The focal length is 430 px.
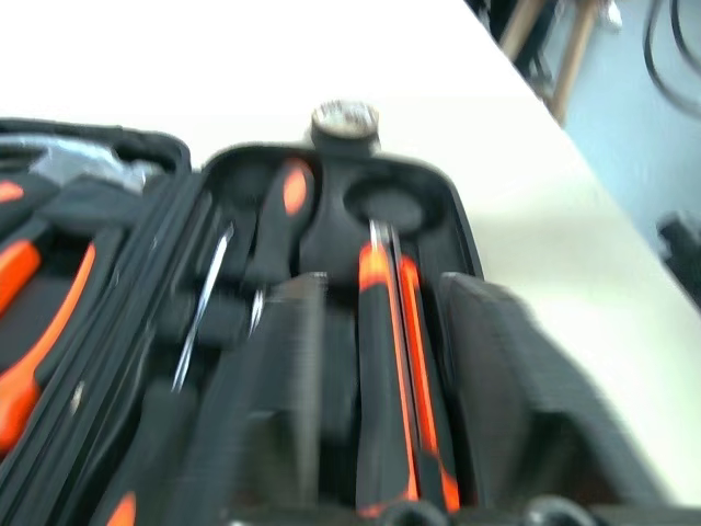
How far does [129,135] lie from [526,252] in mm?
233

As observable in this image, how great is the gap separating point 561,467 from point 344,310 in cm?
13.1

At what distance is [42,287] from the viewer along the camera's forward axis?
0.179 meters

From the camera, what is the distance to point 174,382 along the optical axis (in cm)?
15.6

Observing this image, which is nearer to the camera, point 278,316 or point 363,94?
point 278,316

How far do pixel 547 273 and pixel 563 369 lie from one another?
0.601 ft

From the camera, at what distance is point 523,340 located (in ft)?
0.225

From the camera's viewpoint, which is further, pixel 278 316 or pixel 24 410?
pixel 24 410

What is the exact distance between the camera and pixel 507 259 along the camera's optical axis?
0.237 metres

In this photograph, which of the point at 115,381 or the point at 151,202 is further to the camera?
the point at 151,202

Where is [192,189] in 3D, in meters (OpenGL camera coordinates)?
(-0.079, 0.037, -0.215)

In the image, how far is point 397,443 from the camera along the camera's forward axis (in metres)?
0.135

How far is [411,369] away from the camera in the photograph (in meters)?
0.159

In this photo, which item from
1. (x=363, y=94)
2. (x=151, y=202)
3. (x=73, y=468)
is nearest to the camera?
(x=73, y=468)

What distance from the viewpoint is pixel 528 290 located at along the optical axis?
22.3 cm

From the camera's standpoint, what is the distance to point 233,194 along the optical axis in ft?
0.760

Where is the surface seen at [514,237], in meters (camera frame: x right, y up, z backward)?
(0.094, 0.015, -0.248)

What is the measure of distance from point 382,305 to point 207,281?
3.05 inches

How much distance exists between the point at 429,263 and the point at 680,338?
0.428ft

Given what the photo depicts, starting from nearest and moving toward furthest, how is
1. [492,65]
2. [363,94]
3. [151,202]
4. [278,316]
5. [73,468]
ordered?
[278,316], [73,468], [151,202], [363,94], [492,65]

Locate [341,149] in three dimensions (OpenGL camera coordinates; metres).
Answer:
(-0.005, 0.066, -0.251)

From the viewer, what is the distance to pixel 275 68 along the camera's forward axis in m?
0.330

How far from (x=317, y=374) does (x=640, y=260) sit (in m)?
0.244
